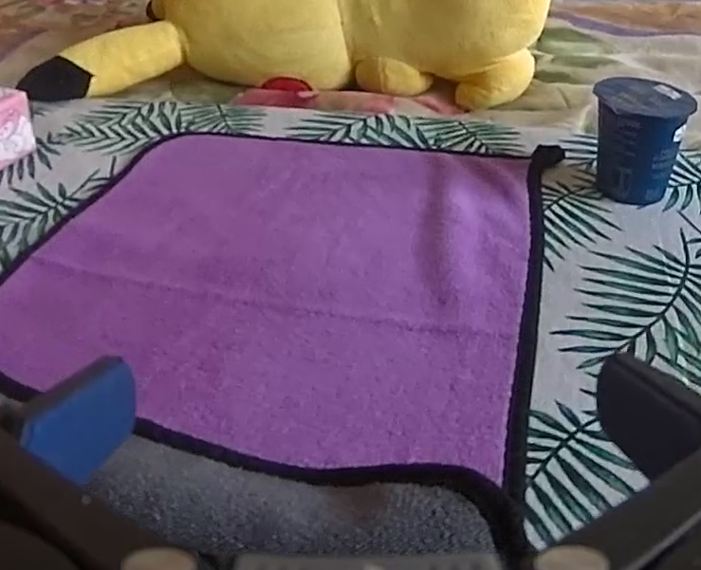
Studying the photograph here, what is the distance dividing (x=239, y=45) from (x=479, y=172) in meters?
0.278

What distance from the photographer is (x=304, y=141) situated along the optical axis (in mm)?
485

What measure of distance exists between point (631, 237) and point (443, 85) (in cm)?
31.1

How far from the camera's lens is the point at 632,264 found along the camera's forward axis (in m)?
0.354

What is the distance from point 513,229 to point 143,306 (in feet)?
0.658

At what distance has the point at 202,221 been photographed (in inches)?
15.65

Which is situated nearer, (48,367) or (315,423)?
(315,423)

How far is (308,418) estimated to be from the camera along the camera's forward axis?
274 mm

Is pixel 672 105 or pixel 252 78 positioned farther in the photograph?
pixel 252 78

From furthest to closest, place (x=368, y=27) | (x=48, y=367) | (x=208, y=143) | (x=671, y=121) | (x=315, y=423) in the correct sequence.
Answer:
1. (x=368, y=27)
2. (x=208, y=143)
3. (x=671, y=121)
4. (x=48, y=367)
5. (x=315, y=423)

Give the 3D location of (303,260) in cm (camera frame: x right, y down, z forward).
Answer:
(-2.4, -1.3, 36.3)

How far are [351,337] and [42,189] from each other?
0.263 metres

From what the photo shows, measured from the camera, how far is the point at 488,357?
298mm

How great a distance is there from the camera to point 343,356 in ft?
0.995

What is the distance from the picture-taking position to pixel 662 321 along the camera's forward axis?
12.42 inches

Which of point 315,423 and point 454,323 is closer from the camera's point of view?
point 315,423

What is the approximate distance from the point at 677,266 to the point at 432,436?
182 mm

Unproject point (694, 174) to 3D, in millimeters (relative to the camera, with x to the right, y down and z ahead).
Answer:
(234, -70, 434)

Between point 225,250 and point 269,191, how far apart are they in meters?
0.067

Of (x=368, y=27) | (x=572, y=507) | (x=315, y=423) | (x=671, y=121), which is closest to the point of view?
(x=572, y=507)

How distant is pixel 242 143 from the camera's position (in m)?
0.483

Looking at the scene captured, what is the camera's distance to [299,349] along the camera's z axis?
30.7cm

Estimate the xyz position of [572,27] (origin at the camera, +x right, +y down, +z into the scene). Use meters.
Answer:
(0.249, -0.283, 0.721)
